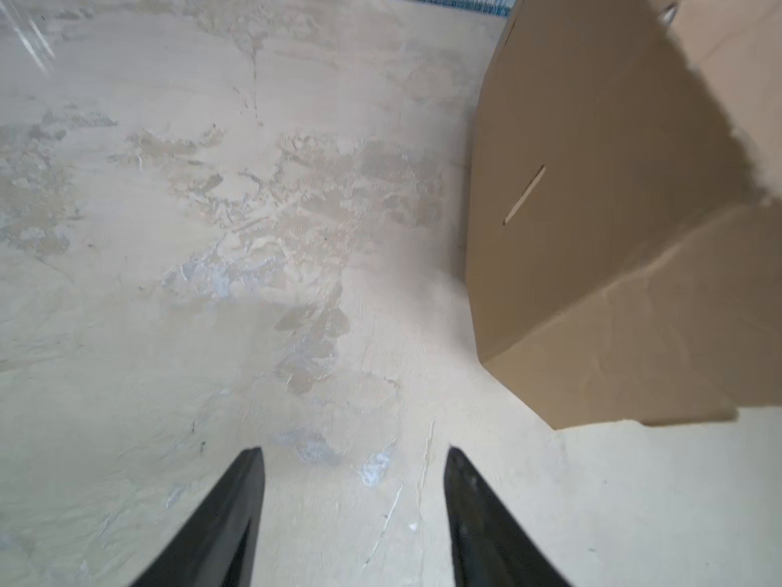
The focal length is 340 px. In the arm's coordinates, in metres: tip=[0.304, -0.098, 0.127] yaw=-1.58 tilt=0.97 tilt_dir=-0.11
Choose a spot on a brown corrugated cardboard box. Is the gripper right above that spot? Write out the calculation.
Brown corrugated cardboard box: at (663, 295)
Where the gripper would land: (316, 470)
Offset right in the picture: about 0.090 m
Offset up in the picture: about 0.041 m
Picture right, in the arm's axes = (cos(yaw), sin(yaw)) = (cos(-1.58), sin(-1.58)) = (-0.009, -1.000)
Picture up, in the arm's axes = (-sin(yaw), cos(yaw)) = (1.000, -0.009)
Move = offset right * picture right + offset up * picture up = 0.090 * (-0.009, -1.000) + 0.041 * (1.000, -0.009) = (0.040, -0.090) m
New position = tip + move = (0.304, -0.098) + (0.040, -0.090) = (0.344, -0.188) m
Length of the move = sqrt(0.040^2 + (-0.090)^2) = 0.098 m
Lined up (within 0.02 m)? 0.098 >= 0.02, so no
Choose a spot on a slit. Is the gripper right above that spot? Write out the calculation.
Slit: at (539, 176)
Where the gripper would land: (316, 470)
Offset right in the picture: about 0.091 m
Offset up in the picture: about 0.113 m
Picture right, in the arm's axes = (cos(yaw), sin(yaw)) = (cos(-1.58), sin(-1.58)) = (-0.009, -1.000)
Picture up, in the arm's axes = (-sin(yaw), cos(yaw)) = (1.000, -0.009)
Move = offset right * picture right + offset up * picture up = 0.091 * (-0.009, -1.000) + 0.113 * (1.000, -0.009) = (0.112, -0.092) m
New position = tip + move = (0.304, -0.098) + (0.112, -0.092) = (0.416, -0.190) m
Length of the move = sqrt(0.112^2 + (-0.092)^2) = 0.145 m
Lined up (within 0.02 m)? 0.145 >= 0.02, so no
